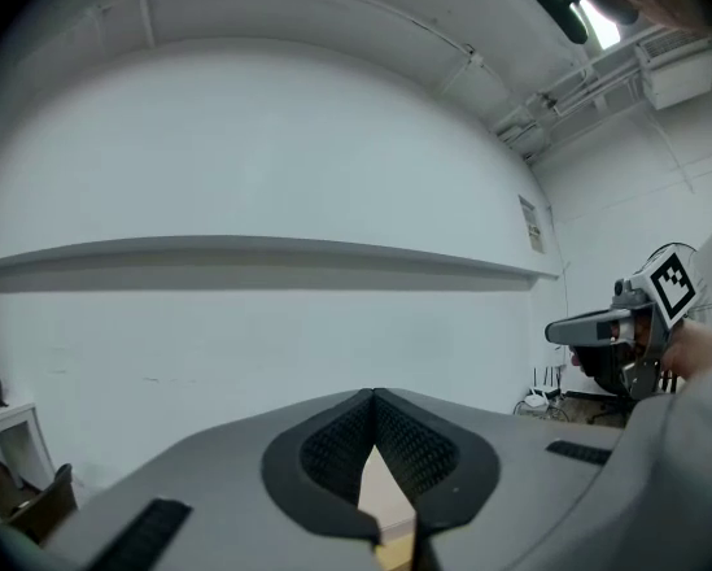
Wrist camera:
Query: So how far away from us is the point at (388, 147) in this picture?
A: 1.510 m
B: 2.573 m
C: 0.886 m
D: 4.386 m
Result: C: 0.886 m
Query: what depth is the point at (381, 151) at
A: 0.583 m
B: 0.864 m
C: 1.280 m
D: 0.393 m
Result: B: 0.864 m
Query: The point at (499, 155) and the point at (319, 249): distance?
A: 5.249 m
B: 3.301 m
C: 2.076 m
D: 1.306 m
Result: C: 2.076 m
